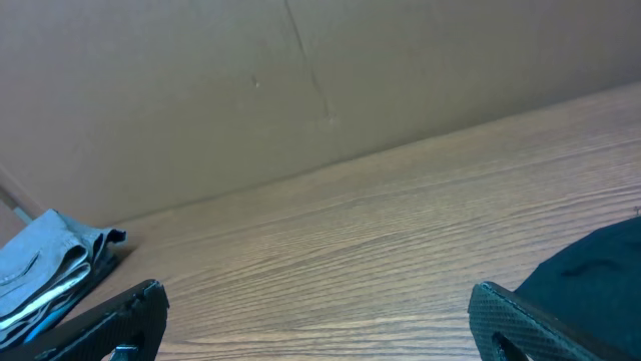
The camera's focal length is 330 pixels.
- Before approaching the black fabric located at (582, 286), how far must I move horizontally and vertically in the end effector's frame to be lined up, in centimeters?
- 20.5 cm right, then 10.8 cm down
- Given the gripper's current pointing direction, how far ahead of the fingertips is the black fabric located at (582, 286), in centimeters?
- 12.2 cm
